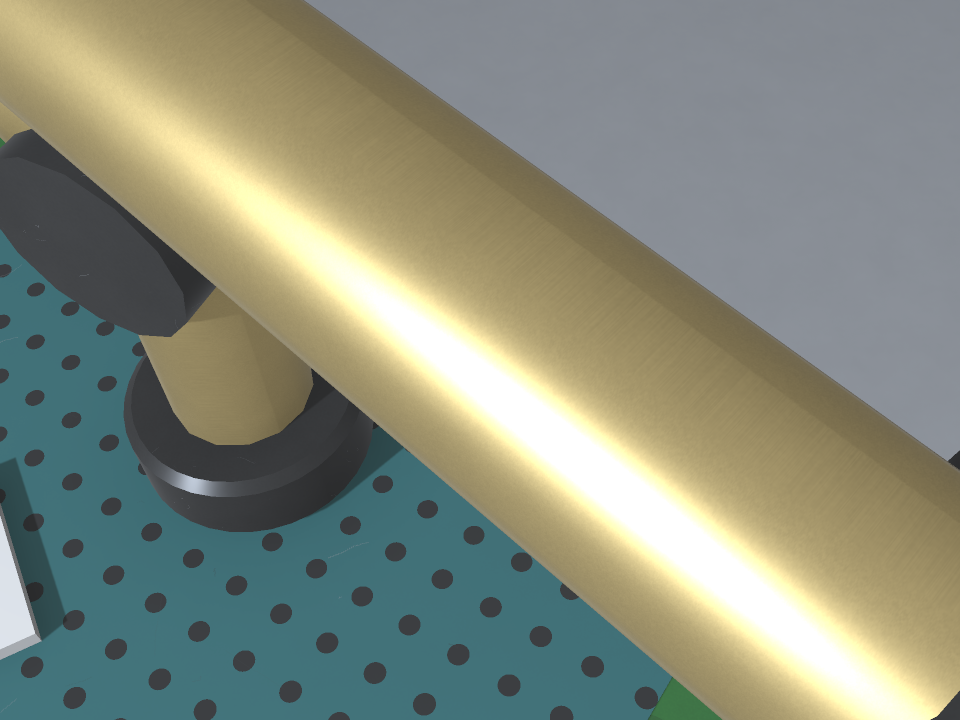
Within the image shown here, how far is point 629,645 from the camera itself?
428mm

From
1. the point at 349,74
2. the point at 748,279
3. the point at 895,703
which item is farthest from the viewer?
the point at 748,279

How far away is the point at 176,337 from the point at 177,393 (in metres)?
0.04

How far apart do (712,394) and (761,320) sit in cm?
125.1

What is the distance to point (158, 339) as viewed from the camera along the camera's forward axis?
397 mm

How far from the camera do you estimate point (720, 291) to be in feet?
4.67

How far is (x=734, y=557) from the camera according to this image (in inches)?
6.76

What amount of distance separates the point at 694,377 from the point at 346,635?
0.28 m

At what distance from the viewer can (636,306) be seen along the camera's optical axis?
0.19 meters

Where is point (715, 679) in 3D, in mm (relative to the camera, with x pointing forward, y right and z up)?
(180, 35, -48)

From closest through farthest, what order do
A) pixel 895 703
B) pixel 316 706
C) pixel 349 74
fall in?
pixel 895 703 < pixel 349 74 < pixel 316 706

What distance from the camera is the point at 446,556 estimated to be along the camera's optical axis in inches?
17.81

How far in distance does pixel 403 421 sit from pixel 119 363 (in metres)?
0.34

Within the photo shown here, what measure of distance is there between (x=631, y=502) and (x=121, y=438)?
1.165ft

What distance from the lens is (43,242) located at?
35.5cm

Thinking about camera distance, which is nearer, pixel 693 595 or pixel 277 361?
pixel 693 595

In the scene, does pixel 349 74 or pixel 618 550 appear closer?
pixel 618 550

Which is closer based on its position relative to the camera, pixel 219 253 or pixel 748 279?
pixel 219 253

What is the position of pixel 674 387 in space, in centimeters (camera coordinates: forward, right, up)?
(18.0, 2.9, -0.4)

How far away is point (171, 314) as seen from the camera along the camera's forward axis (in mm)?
350

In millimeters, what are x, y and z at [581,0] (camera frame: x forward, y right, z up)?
(1753, 148, 523)

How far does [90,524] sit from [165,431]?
0.05 metres

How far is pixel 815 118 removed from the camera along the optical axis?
1.59 m
